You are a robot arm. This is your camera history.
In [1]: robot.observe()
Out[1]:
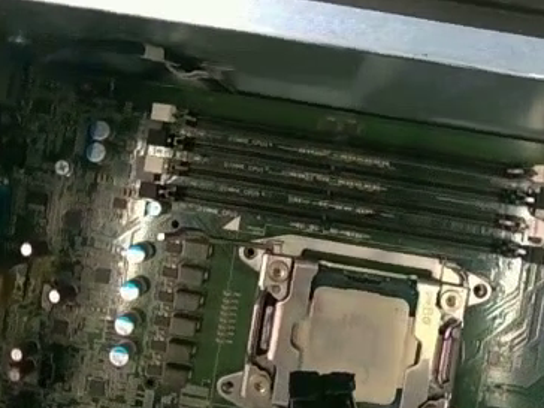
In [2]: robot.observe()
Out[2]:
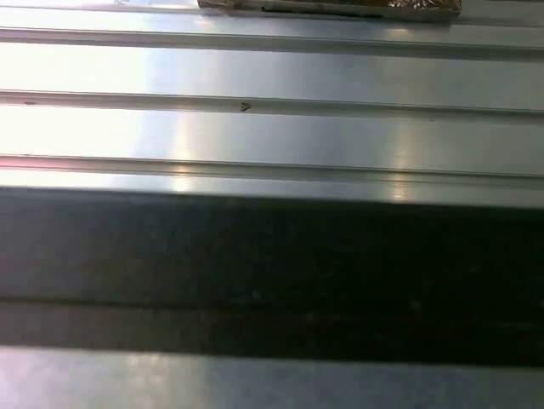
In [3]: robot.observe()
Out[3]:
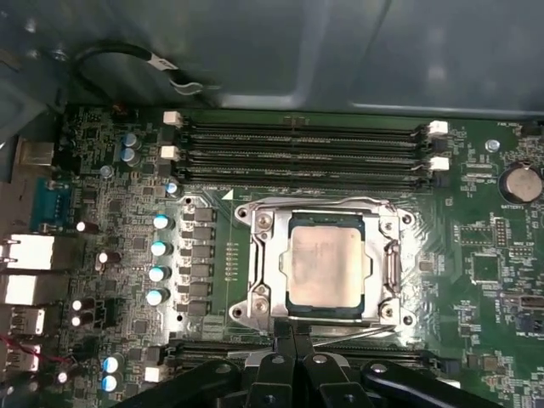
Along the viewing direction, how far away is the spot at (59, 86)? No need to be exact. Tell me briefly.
Close to 0.16 metres.
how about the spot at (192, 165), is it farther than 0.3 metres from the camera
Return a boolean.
false
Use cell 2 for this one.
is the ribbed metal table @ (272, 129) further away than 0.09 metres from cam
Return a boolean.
true
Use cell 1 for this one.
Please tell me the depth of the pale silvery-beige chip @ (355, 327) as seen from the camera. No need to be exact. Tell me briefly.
About 0.23 metres.
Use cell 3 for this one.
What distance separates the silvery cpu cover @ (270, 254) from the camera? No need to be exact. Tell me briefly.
I'd estimate 0.19 metres.
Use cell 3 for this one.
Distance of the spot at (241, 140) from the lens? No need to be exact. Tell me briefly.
0.20 metres, roughly.
